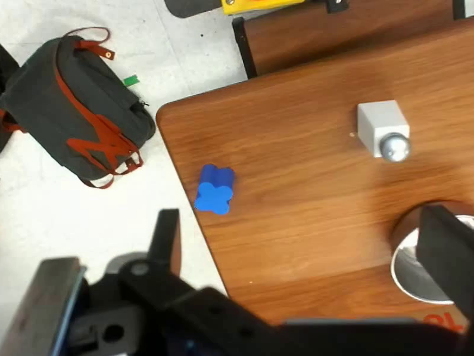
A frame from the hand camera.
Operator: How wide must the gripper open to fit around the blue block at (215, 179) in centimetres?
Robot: Close to 3.5 cm.
